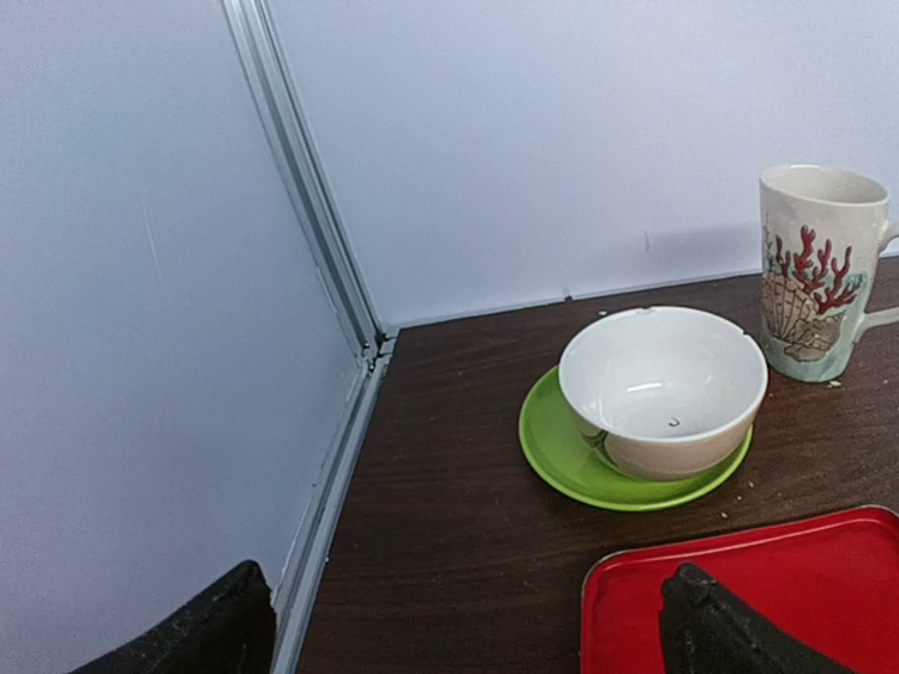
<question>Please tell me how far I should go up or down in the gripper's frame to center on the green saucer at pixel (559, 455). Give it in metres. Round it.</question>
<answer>It's 0.09 m down in the gripper's frame.</answer>
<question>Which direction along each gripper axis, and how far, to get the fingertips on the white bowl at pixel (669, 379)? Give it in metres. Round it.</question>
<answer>You'd move 0.13 m to the right, 0.05 m down and 0.19 m forward.</answer>
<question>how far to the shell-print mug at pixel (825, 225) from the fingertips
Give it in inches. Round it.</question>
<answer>Looks like 11 in.</answer>
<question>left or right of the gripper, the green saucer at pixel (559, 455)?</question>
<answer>Hmm, right.</answer>
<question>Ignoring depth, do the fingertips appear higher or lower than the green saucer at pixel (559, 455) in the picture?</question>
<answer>In the picture, the fingertips appear lower than the green saucer at pixel (559, 455).</answer>
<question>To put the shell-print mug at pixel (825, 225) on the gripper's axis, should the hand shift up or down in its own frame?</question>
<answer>Shift up.</answer>
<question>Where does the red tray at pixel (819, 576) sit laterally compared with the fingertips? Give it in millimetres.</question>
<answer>Roughly 179 mm to the right.</answer>
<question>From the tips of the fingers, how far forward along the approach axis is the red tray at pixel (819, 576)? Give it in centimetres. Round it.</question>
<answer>It's 5 cm.</answer>
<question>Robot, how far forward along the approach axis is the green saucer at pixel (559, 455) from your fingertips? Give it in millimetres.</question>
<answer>About 167 mm, forward only.</answer>
